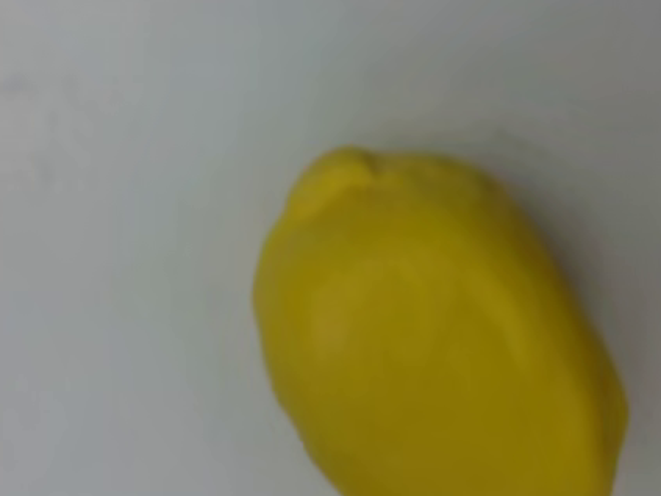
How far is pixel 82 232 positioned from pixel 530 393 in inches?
4.08

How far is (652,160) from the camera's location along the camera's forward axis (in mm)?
212

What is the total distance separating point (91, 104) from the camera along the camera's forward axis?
0.201 meters

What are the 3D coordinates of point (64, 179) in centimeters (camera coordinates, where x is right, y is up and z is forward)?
(-5.8, 1.5, 20.5)

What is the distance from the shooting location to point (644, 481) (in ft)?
0.760

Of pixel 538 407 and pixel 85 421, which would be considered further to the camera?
pixel 85 421

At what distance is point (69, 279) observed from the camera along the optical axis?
0.210 meters

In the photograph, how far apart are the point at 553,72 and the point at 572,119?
0.011 metres

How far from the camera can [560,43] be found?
0.670 ft

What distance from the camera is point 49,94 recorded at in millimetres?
200

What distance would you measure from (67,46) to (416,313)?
95 mm

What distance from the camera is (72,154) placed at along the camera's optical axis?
0.204 m

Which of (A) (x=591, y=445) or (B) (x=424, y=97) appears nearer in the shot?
(A) (x=591, y=445)

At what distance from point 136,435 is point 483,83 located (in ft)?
0.370

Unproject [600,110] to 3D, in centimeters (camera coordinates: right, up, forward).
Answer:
(5.9, 3.0, 20.8)

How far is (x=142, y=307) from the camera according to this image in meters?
0.213

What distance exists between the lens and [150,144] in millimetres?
204

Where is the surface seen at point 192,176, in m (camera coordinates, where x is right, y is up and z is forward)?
(-0.030, 0.016, 0.206)

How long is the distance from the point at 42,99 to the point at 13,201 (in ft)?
0.077

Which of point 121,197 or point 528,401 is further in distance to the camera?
point 121,197

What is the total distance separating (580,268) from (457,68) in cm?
5.4
